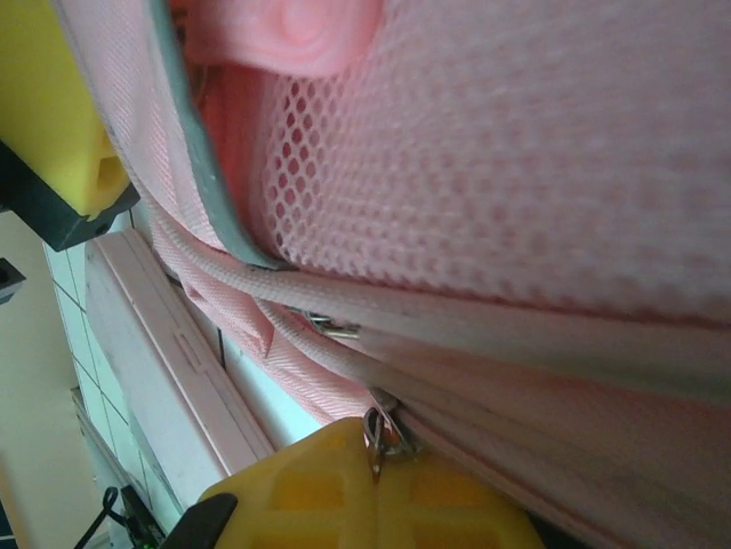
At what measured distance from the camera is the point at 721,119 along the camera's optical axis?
0.154ft

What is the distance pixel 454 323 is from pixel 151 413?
235 mm

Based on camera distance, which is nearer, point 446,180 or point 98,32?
point 446,180

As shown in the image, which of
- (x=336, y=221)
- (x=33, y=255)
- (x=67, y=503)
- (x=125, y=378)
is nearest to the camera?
(x=336, y=221)

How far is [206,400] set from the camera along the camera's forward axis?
0.210 meters

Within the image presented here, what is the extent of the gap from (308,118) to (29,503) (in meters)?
0.816

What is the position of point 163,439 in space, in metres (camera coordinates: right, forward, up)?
(-0.109, 0.244, -0.087)

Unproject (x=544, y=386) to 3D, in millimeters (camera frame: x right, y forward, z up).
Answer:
(26, 64, -15)

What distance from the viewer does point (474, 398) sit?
0.071 metres

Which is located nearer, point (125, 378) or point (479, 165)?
point (479, 165)

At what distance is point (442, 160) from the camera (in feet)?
0.213

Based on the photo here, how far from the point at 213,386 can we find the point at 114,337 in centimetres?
8.7

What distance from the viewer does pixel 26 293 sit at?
1.787 ft

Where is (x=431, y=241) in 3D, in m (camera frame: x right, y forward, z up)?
(0.010, 0.066, 0.006)

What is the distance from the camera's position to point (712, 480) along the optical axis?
0.181 feet

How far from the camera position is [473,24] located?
2.39 inches

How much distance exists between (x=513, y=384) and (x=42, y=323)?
2.186 feet

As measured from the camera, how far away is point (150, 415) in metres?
0.250

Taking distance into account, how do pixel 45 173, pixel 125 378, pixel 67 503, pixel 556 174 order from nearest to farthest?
pixel 556 174 < pixel 45 173 < pixel 125 378 < pixel 67 503

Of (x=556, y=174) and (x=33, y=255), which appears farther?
(x=33, y=255)

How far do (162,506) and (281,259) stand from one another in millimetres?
433

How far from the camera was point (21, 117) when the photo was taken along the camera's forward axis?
11.3 cm

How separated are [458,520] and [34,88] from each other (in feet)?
0.432
